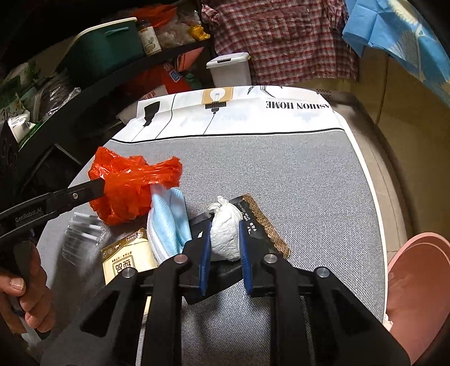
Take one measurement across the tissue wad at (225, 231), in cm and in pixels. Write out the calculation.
True size ≈ 4.6 cm
Edge pixels: (225, 198), (225, 260)
Size in the image = 260 - 198 = 62 px
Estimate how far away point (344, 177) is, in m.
0.136
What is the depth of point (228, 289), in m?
0.107
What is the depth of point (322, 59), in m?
0.623
